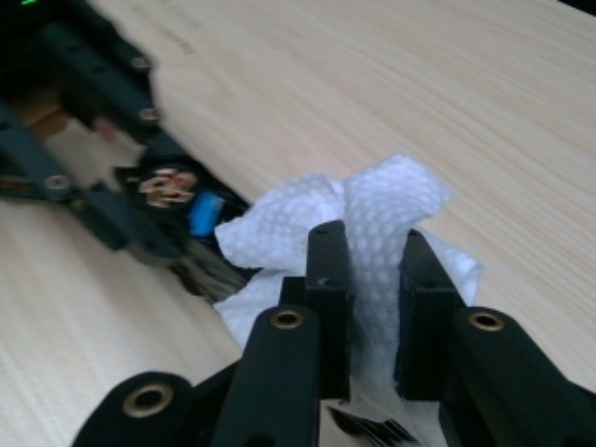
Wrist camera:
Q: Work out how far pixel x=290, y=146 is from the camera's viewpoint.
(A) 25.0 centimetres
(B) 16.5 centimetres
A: A
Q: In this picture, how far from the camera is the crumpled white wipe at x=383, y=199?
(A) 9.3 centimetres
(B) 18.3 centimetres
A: A
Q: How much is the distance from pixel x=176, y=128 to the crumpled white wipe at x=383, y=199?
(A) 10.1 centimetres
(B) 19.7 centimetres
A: B
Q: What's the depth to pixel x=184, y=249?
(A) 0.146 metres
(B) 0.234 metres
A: A
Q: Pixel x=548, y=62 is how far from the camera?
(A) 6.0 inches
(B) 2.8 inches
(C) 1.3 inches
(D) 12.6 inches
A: D
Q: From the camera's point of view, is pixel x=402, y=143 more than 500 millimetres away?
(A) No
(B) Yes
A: A
